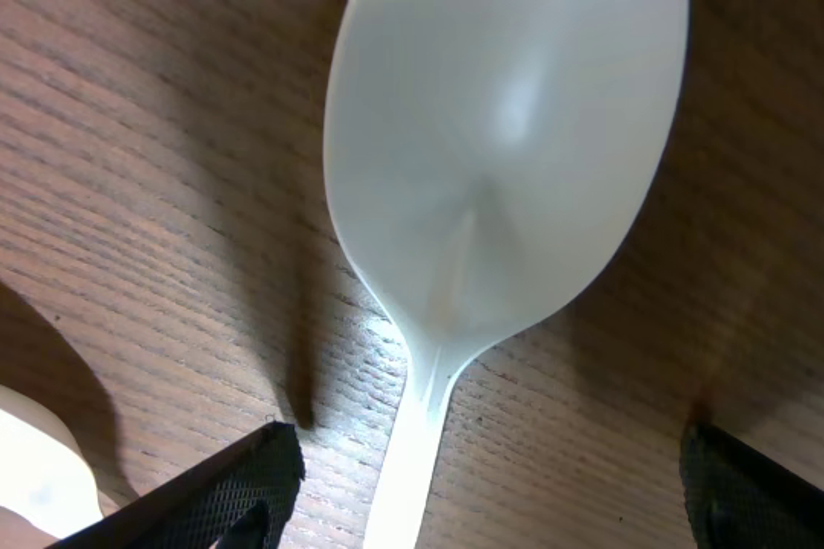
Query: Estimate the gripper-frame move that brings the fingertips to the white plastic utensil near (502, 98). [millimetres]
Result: 3 mm right / 65 mm up / 6 mm back
